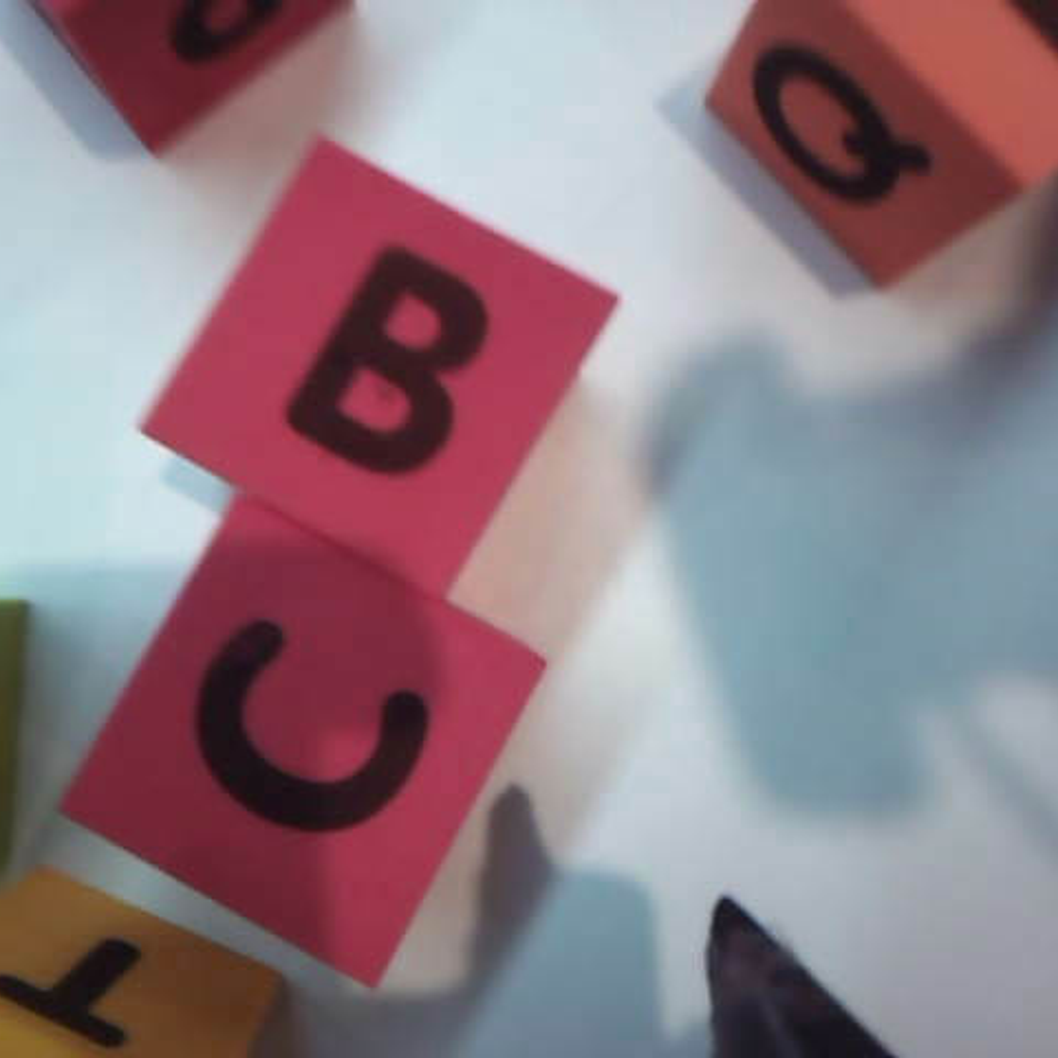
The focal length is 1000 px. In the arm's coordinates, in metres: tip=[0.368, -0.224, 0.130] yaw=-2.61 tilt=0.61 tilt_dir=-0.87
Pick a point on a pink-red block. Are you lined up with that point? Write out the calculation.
Pink-red block: pixel (296, 748)
Where the gripper would land if it went straight down: (374, 838)
Gap right in the picture ≈ -0.011 m
Gap up in the picture ≈ 0.011 m
Picture right, in the arm's axes = (cos(yaw), sin(yaw)) = (cos(-2.61), sin(-2.61)) = (-0.862, -0.507)
Picture up, in the arm's axes = (-sin(yaw), cos(yaw)) = (0.507, -0.862)
Move = gap right × picture right + gap up × picture up = -0.011 × (-0.862, -0.507) + 0.011 × (0.507, -0.862) = (0.015, -0.004) m
Goal = tip + move = (0.368, -0.224) + (0.015, -0.004) = (0.383, -0.228) m
Length of the move = √(0.015² + (-0.004)²) = 0.016 m
Lined up (within 0.02 m)? 0.016 < 0.02, so yes
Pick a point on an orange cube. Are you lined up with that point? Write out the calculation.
Orange cube: pixel (904, 115)
Where the gripper would land if it went straight down: (374, 838)
Gap right in the picture ≈ 0.075 m
Gap up in the picture ≈ 0.106 m
Picture right, in the arm's axes = (cos(yaw), sin(yaw)) = (cos(-2.61), sin(-2.61)) = (-0.862, -0.507)
Picture up, in the arm's axes = (-sin(yaw), cos(yaw)) = (0.507, -0.862)
Move = gap right × picture right + gap up × picture up = 0.075 × (-0.862, -0.507) + 0.106 × (0.507, -0.862) = (-0.011, -0.129) m
Goal = tip + move = (0.368, -0.224) + (-0.011, -0.129) = (0.357, -0.353) m
Length of the move = √((-0.011)² + (-0.129)²) = 0.129 m
Lined up (within 0.02 m)? 0.129 ≥ 0.02, so no
